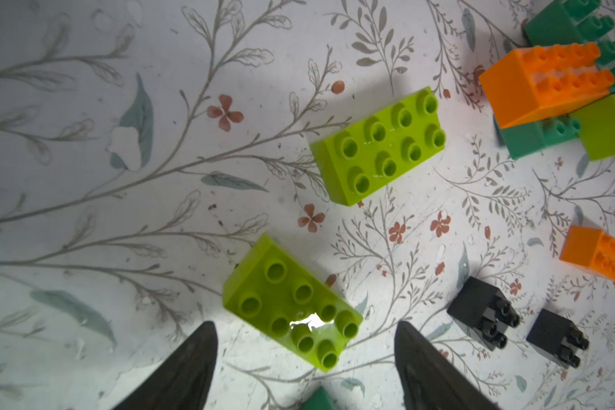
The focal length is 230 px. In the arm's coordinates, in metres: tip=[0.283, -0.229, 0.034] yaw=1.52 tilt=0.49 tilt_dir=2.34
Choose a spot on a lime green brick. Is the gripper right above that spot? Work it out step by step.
Lime green brick: at (273, 295)
Spot straight below the gripper: (304, 323)
Gap right in the image ≈ -0.013 m
Gap up in the image ≈ 0.013 m
Image right, in the arm's axes = (cos(yaw), sin(yaw)) = (cos(1.52), sin(1.52)) = (0.051, 0.999)
Image up, in the arm's axes = (-sin(yaw), cos(yaw)) = (-0.999, 0.051)
Move = gap right · image right + gap up · image up = -0.013 · (0.051, 0.999) + 0.013 · (-0.999, 0.051) = (-0.014, -0.012) m
New position = tip + move = (0.283, -0.229) + (-0.014, -0.012) = (0.269, -0.241) m
Length of the move = √((-0.014)² + (-0.012)²) = 0.018 m
Lined up (within 0.02 m)? 0.018 < 0.02, so yes
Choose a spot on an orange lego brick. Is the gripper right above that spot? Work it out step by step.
Orange lego brick: at (544, 81)
Spot straight below the gripper: (304, 323)
Gap right in the image ≈ 0.119 m
Gap up in the image ≈ 0.103 m
Image right, in the arm's axes = (cos(yaw), sin(yaw)) = (cos(1.52), sin(1.52)) = (0.051, 0.999)
Image up, in the arm's axes = (-sin(yaw), cos(yaw)) = (-0.999, 0.051)
Move = gap right · image right + gap up · image up = 0.119 · (0.051, 0.999) + 0.103 · (-0.999, 0.051) = (-0.097, 0.124) m
New position = tip + move = (0.283, -0.229) + (-0.097, 0.124) = (0.186, -0.105) m
Length of the move = √((-0.097)² + 0.124²) = 0.157 m
Lined up (within 0.02 m)? 0.157 ≥ 0.02, so no
